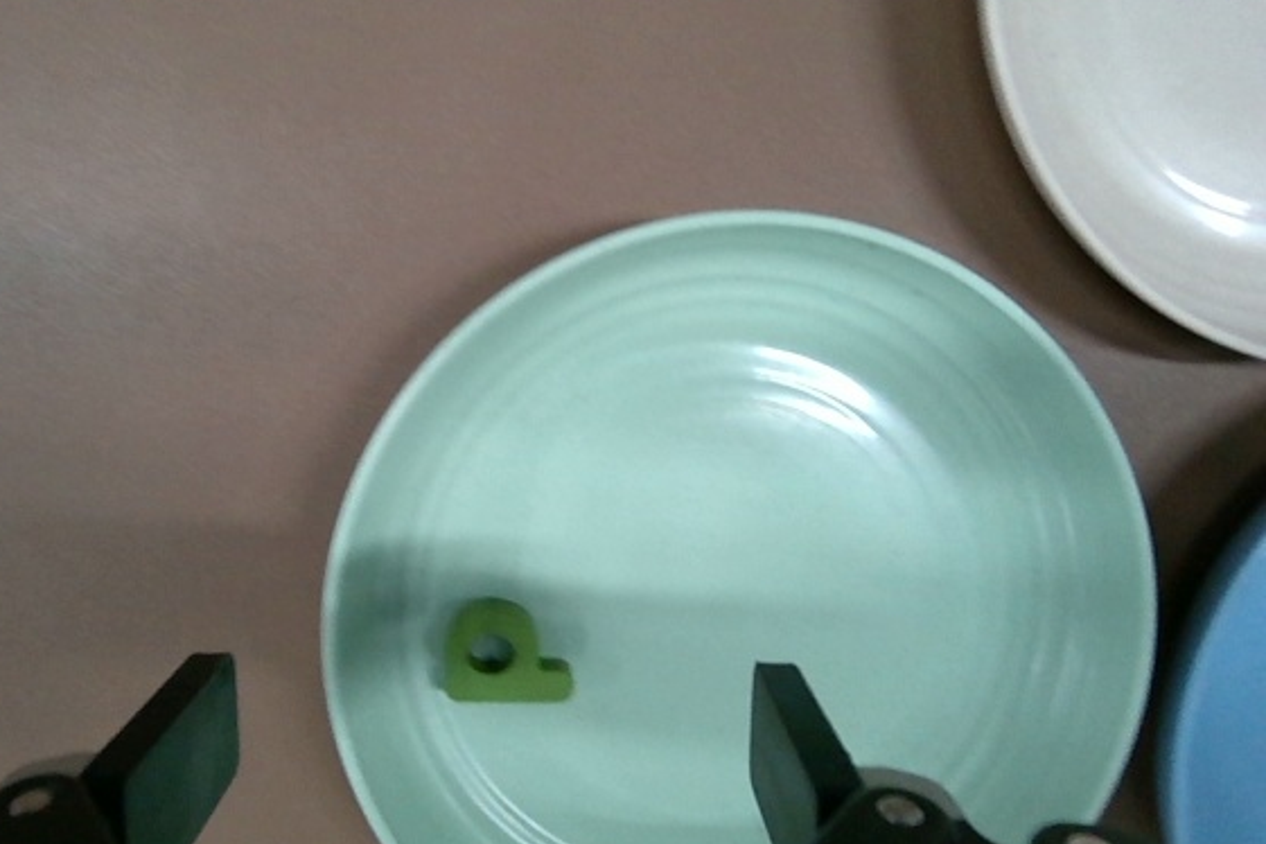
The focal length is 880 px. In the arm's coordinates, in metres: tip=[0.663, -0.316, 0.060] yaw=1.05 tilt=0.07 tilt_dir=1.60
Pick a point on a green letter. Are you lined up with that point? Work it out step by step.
Green letter: pixel (497, 651)
Spot straight below the gripper: (497, 614)
Gap right in the image ~ 0.001 m
Gap up in the image ~ -0.011 m
Image right, in the arm's axes = (cos(yaw), sin(yaw)) = (cos(1.05), sin(1.05)) = (0.498, 0.867)
Image up, in the arm's axes = (-sin(yaw), cos(yaw)) = (-0.867, 0.498)
Move = gap right * image right + gap up * image up = 0.001 * (0.498, 0.867) + (-0.011) * (-0.867, 0.498) = (0.010, -0.005) m
Goal = tip + move = (0.663, -0.316) + (0.010, -0.005) = (0.673, -0.321) m
Length of the move = sqrt(0.010**2 + (-0.005)**2) = 0.011 m
Lined up (within 0.02 m)? 0.011 < 0.02, so yes
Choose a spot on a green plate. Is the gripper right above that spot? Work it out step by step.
Green plate: pixel (840, 454)
Spot straight below the gripper: (497, 614)
Gap right in the image ~ 0.089 m
Gap up in the image ~ 0.036 m
Image right, in the arm's axes = (cos(yaw), sin(yaw)) = (cos(1.05), sin(1.05)) = (0.498, 0.867)
Image up, in the arm's axes = (-sin(yaw), cos(yaw)) = (-0.867, 0.498)
Move = gap right * image right + gap up * image up = 0.089 * (0.498, 0.867) + 0.036 * (-0.867, 0.498) = (0.013, 0.095) m
Goal = tip + move = (0.663, -0.316) + (0.013, 0.095) = (0.676, -0.221) m
Length of the move = sqrt(0.013**2 + 0.095**2) = 0.096 m
Lined up (within 0.02 m)? 0.096 >= 0.02, so no
